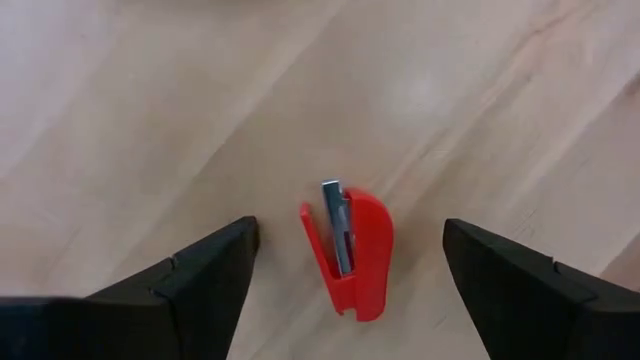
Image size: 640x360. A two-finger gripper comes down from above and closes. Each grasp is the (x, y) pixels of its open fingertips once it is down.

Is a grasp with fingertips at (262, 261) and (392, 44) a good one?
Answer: No

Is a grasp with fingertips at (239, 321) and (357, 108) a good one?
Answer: No

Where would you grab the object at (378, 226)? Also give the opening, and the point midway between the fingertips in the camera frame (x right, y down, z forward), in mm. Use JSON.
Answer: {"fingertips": [[263, 240], [411, 245]], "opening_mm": 47, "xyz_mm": [5, 19, 101]}

